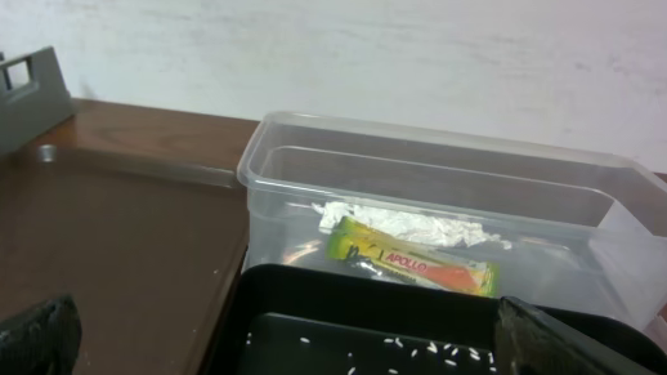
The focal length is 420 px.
the snack wrapper side relative to gripper (left/right): Right
depth of the snack wrapper: 30.8 centimeters
